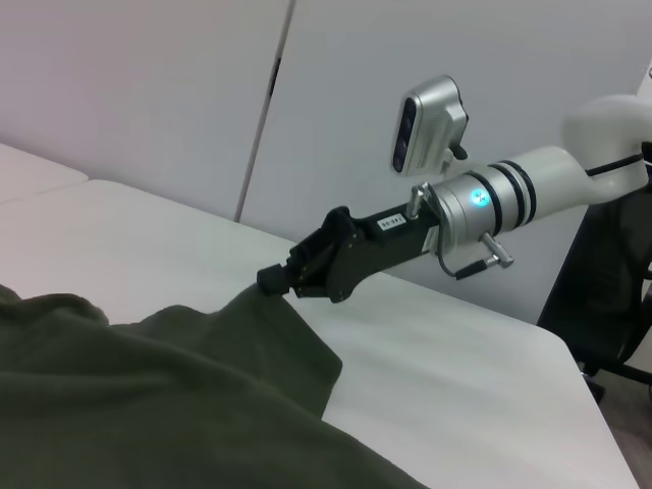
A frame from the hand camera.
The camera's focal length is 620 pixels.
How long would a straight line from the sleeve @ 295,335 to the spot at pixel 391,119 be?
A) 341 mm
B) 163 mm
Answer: A
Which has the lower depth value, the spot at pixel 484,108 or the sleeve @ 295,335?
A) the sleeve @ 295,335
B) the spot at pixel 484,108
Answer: A
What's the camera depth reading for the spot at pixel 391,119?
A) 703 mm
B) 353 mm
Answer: A
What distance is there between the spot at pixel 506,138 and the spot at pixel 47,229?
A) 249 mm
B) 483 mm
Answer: B
